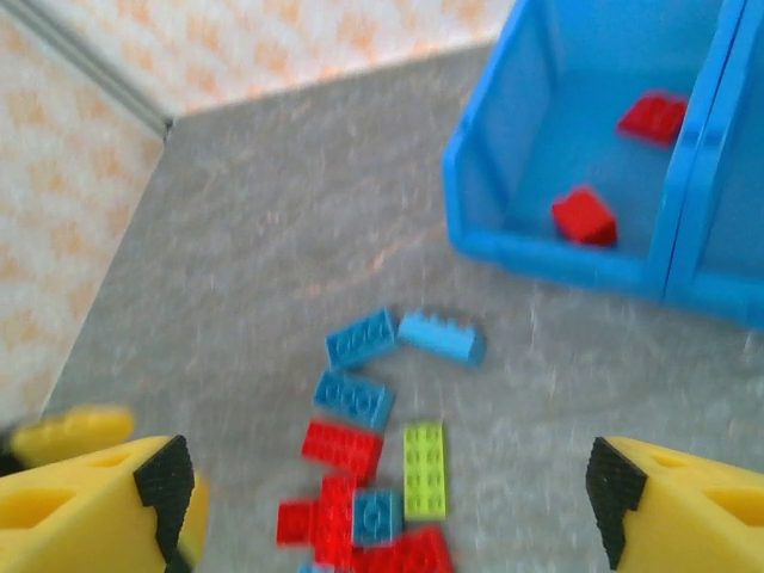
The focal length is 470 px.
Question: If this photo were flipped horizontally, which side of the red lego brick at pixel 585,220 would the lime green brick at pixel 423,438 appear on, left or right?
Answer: right

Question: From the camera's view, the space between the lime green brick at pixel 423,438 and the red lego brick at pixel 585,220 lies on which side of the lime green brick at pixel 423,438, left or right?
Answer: right

